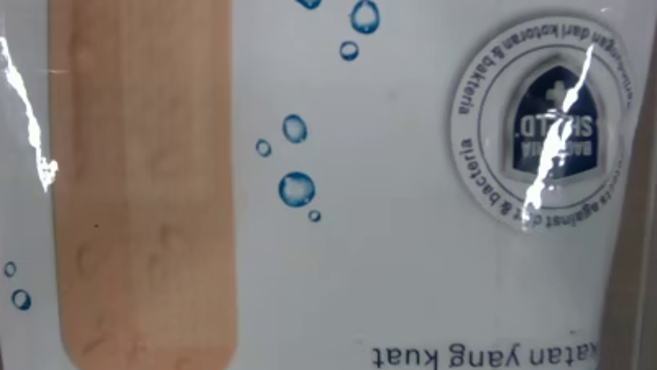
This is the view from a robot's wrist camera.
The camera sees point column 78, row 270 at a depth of 59 millimetres.
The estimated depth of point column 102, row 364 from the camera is 60 millimetres.
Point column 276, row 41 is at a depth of 56 millimetres.
